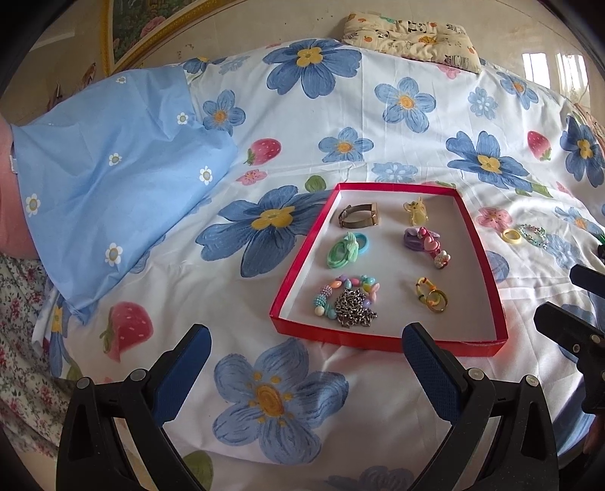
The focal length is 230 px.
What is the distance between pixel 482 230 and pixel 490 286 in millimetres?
168

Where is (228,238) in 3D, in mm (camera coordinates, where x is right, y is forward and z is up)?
(-136, 390, 35)

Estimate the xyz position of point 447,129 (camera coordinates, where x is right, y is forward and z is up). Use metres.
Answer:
(0.403, 0.498, 0.369)

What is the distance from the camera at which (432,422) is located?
120 mm

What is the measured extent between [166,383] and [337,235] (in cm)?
28.4

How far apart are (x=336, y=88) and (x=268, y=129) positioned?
23.6 cm

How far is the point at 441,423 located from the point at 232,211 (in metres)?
0.481

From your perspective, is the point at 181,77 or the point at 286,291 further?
the point at 181,77

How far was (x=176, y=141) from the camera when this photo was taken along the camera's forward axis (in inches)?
22.10

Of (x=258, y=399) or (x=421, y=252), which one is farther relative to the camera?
(x=421, y=252)

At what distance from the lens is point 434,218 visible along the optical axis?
1.024 ft

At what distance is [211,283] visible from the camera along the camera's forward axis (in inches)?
12.07

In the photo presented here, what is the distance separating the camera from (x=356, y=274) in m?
0.258

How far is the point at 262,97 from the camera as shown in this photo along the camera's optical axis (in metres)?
0.564

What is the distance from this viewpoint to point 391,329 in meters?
0.197

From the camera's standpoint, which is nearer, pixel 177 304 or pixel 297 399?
pixel 297 399

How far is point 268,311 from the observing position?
251 millimetres

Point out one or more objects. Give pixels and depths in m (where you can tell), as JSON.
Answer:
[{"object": "light blue cloth", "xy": [112, 181], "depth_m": 0.408}, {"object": "red-rimmed tray", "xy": [293, 279], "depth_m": 0.246}, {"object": "watch", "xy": [357, 217], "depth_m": 0.347}, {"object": "metal chain", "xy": [354, 302]}, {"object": "yellow clip", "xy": [416, 212], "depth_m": 0.303}]
